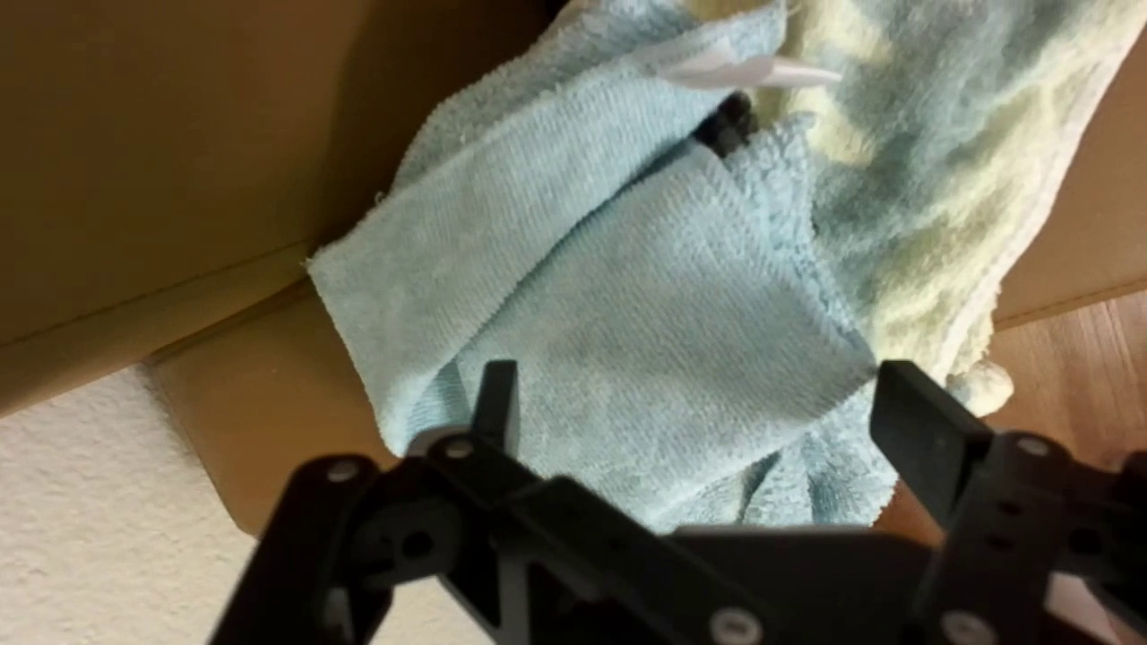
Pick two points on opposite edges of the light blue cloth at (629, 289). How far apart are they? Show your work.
Physical span ≈ 14.1 cm
Edges: (353, 359), (811, 243)
Span in pixels = √((811 - 353)² + (359 - 243)²) = 472 px
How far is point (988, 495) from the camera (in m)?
0.096
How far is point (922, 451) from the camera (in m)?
0.139
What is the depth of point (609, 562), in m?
0.082
